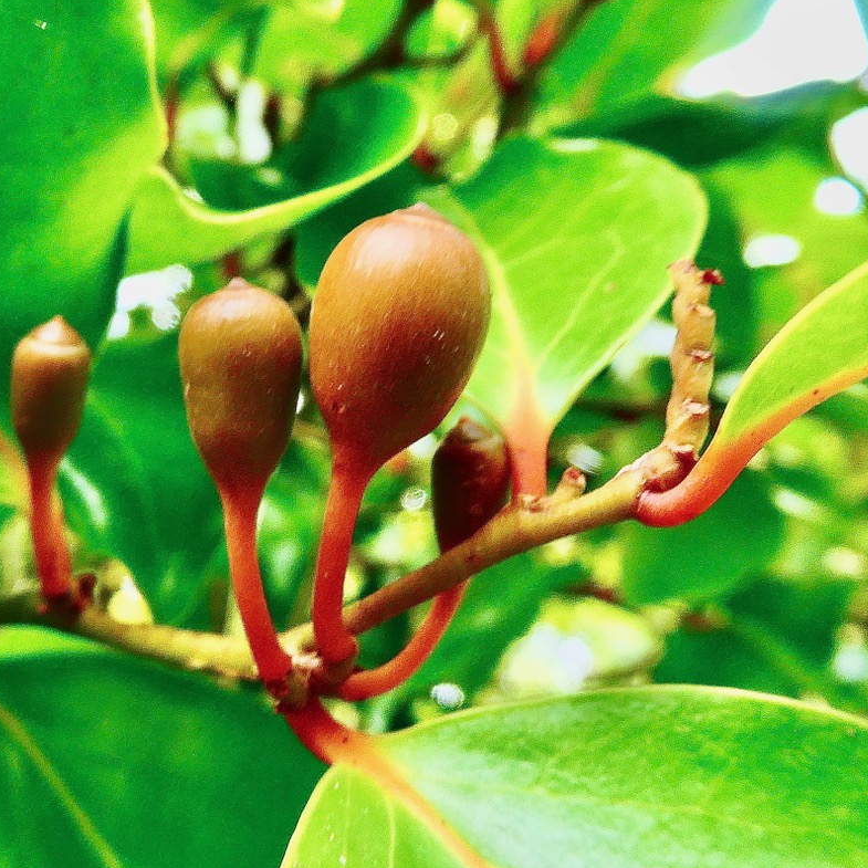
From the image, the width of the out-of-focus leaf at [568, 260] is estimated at two centimetres.
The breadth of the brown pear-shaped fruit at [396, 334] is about one centimetre.
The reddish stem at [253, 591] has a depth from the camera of eight centimetres.
